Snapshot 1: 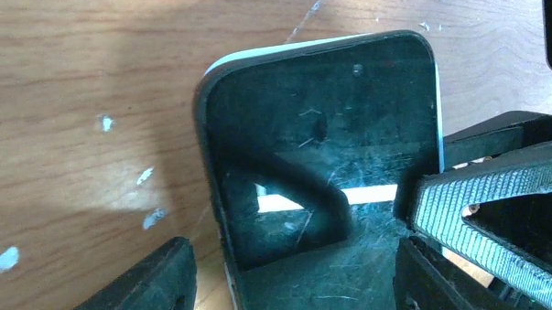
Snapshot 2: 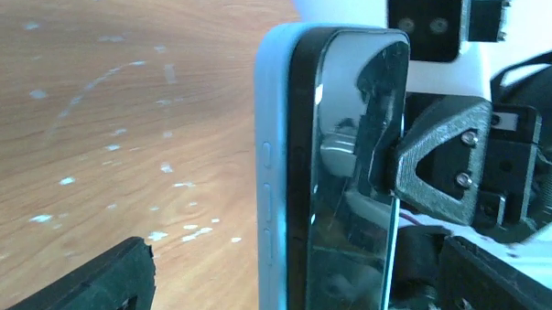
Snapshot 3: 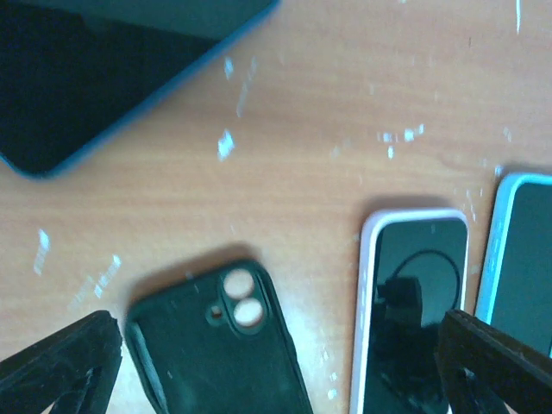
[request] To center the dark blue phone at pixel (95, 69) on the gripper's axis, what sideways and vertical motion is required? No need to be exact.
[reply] 3 inches left, 3 inches up
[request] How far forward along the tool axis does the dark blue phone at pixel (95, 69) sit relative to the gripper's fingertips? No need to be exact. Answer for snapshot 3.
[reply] Approx. 3 inches
